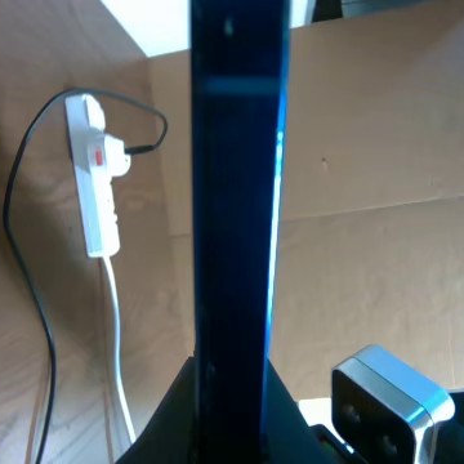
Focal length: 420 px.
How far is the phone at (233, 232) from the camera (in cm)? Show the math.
True span ~ 1.1 cm
Endpoints: (193, 232), (276, 232)
Apparent span = 276 - 193 = 83 px
Distance = focal length * true span / apparent span = 420 * 1.1 / 83 = 5.6 cm
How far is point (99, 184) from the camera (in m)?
0.536
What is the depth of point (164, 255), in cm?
90.7
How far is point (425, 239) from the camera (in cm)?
88.1
